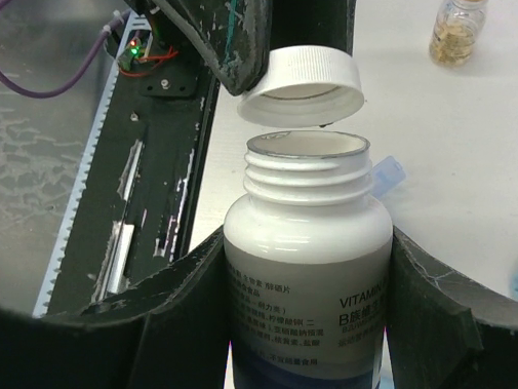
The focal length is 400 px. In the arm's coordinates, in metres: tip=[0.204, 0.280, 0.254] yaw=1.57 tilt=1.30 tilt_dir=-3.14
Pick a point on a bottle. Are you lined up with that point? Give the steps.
Bottle: at (309, 235)
Going straight down, the gripper lands at: (309, 230)
Gap right in the picture: about 0.002 m
Gap up in the picture: about -0.016 m
Picture right, in the arm's axes = (cos(yaw), sin(yaw)) = (cos(1.57), sin(1.57)) = (0.001, 1.000)
Picture up, in the arm's axes = (-sin(yaw), cos(yaw)) = (-1.000, 0.001)
Move = gap right * picture right + gap up * picture up = 0.002 * (0.001, 1.000) + (-0.016) * (-1.000, 0.001) = (0.016, 0.002) m
Goal = tip + move = (0.204, 0.280) + (0.016, 0.002) = (0.220, 0.282) m
Length of the move = sqrt(0.016^2 + 0.002^2) = 0.016 m
Lined up (within 0.02 m)? 0.016 < 0.02, so yes
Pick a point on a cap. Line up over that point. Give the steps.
Cap: at (309, 88)
Going straight down, the gripper lands at: (309, 230)
Gap right in the picture: about 0.002 m
Gap up in the picture: about 0.026 m
Picture right, in the arm's axes = (cos(yaw), sin(yaw)) = (cos(1.57), sin(1.57)) = (0.001, 1.000)
Picture up, in the arm's axes = (-sin(yaw), cos(yaw)) = (-1.000, 0.001)
Move = gap right * picture right + gap up * picture up = 0.002 * (0.001, 1.000) + 0.026 * (-1.000, 0.001) = (-0.026, 0.002) m
Goal = tip + move = (0.204, 0.280) + (-0.026, 0.002) = (0.178, 0.282) m
Length of the move = sqrt((-0.026)^2 + 0.002^2) = 0.026 m
Lined up to begin with (within 0.02 m)? 0.026 >= 0.02, so no
